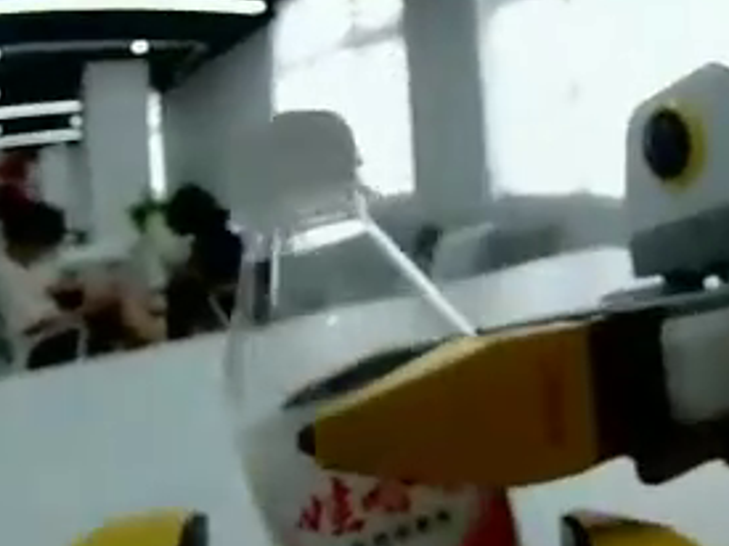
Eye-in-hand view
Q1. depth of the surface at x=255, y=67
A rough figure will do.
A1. Roughly 468 cm

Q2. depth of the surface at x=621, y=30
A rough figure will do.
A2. Roughly 218 cm

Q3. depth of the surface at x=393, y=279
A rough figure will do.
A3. Roughly 11 cm

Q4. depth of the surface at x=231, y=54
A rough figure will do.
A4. Roughly 496 cm

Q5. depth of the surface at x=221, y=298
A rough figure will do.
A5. Roughly 272 cm

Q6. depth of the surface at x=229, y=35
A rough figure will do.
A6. Roughly 497 cm

